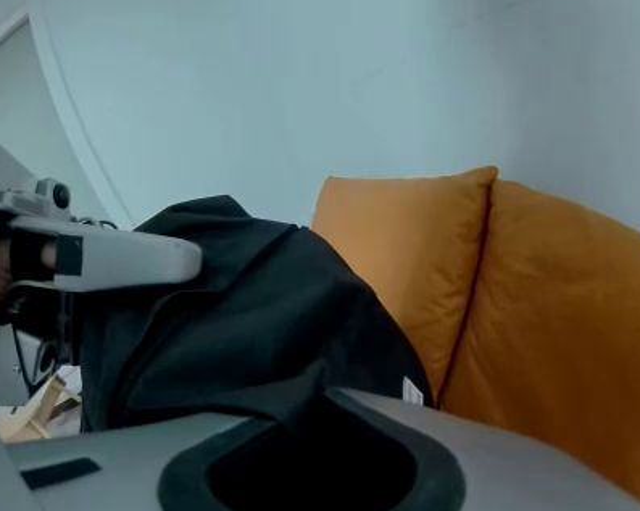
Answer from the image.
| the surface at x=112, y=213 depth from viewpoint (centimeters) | 105.1 |
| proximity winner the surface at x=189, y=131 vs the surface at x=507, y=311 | surface at x=507, y=311 |
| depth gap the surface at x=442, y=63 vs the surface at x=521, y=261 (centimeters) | 9.9 |
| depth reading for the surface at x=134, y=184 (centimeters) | 105.8 |
